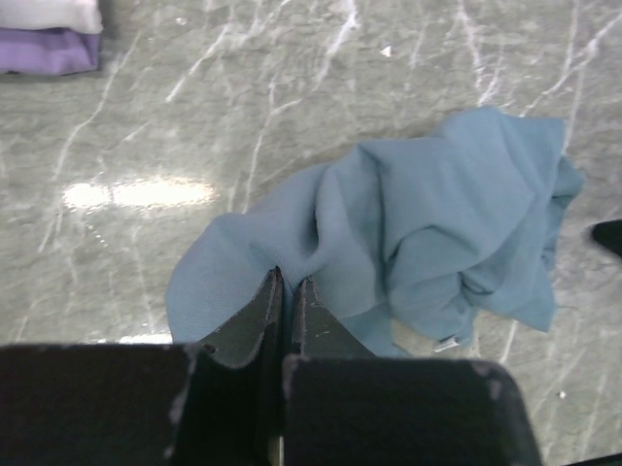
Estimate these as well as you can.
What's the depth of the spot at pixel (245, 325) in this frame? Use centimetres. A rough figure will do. It's 9 centimetres away.
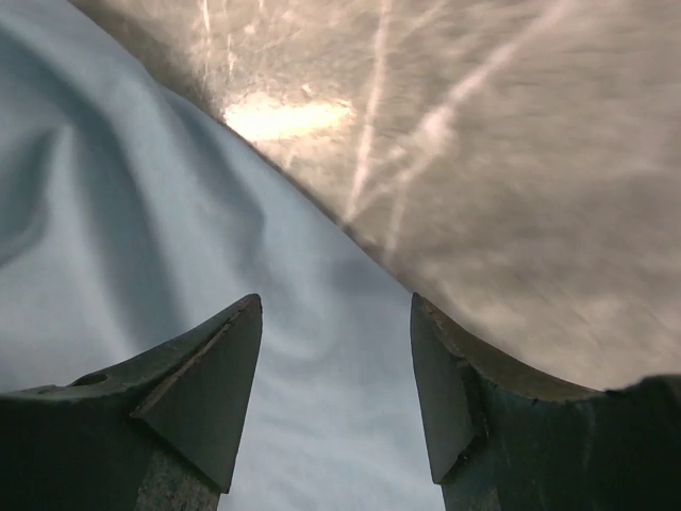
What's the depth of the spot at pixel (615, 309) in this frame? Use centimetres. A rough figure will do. It's 17 centimetres away.
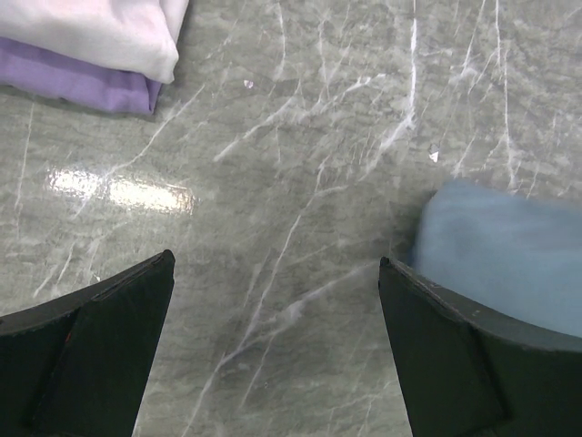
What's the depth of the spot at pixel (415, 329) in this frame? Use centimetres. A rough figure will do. It's 11 centimetres away.
